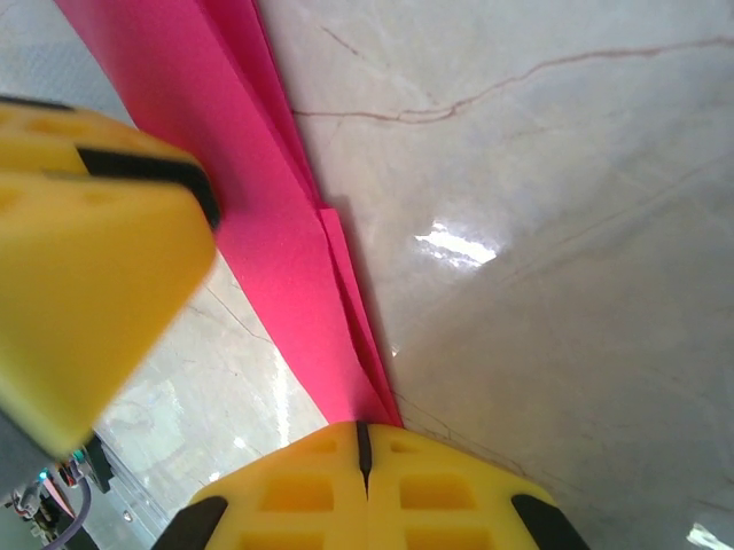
The TCP must translate sideways to align with the paper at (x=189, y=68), by 3.1 cm to the left.
The forward distance from the fingertips along the approach axis to the paper is 1.7 cm.
To aim directly at the paper, the end effector must shift, in its own camera frame, up.
